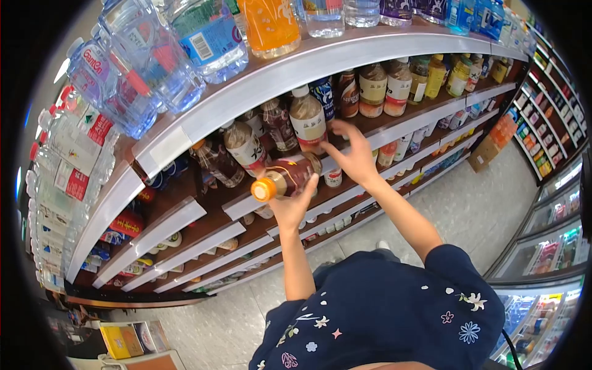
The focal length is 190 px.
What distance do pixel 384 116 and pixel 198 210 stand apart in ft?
1.74

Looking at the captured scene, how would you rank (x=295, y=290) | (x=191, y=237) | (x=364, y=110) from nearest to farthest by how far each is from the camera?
(x=295, y=290), (x=364, y=110), (x=191, y=237)

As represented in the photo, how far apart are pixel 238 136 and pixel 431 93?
572 millimetres

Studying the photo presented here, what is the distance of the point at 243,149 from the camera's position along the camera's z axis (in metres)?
0.34

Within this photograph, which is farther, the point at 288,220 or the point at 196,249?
the point at 196,249

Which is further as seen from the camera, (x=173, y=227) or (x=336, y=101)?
(x=336, y=101)

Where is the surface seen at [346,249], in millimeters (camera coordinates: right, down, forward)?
(330, 426, 1502)

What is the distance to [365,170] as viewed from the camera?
0.34 metres

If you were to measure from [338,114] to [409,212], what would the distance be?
1.031 ft

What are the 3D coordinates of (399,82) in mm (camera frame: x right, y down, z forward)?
(217, -271, 345)

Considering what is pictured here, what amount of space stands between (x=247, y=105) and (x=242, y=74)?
4.4cm

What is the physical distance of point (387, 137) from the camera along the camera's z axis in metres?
0.46

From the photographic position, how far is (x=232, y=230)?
547 millimetres

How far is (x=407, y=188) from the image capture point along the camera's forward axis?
1325mm

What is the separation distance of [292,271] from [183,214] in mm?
265

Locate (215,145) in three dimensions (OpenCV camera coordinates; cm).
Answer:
(-17.9, -10.1, 32.9)

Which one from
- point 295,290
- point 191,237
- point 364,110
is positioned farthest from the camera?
point 191,237

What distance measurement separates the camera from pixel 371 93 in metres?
0.38

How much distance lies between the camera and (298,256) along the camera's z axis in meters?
0.36

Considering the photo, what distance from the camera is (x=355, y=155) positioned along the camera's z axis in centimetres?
33.4

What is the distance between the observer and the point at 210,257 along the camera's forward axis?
31.35 inches

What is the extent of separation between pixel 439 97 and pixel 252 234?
0.96 metres
